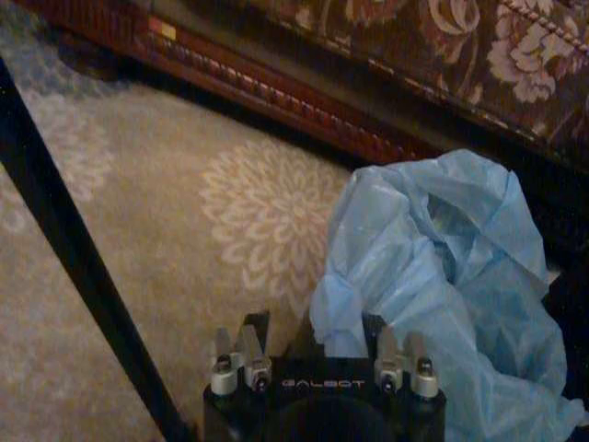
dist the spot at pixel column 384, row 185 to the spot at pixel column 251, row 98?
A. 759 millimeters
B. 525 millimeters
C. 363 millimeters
B
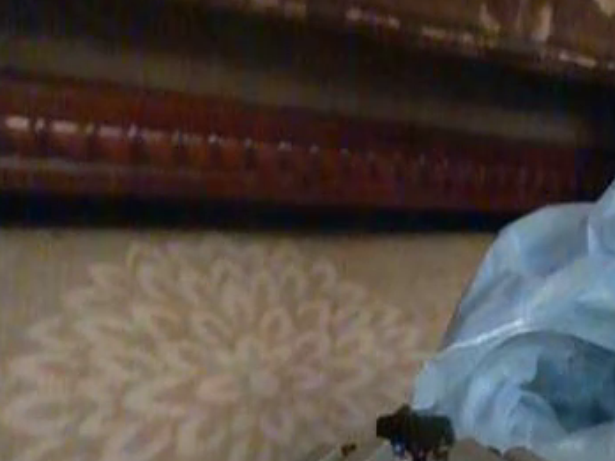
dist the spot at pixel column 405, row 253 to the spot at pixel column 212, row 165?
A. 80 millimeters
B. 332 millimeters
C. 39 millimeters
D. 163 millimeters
B
